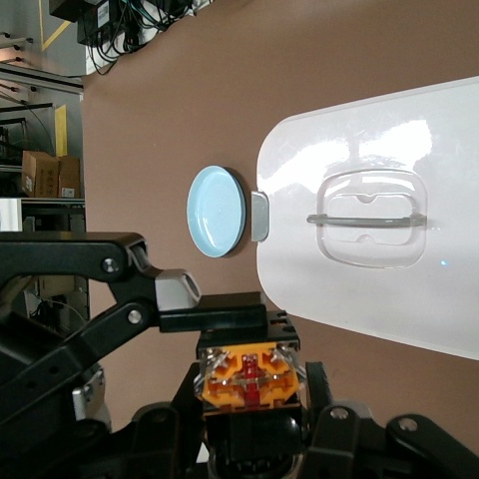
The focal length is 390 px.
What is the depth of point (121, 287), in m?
0.14
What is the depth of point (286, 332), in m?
0.13
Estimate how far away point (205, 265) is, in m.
0.84
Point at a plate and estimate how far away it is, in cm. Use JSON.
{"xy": [215, 199], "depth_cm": 78.1}
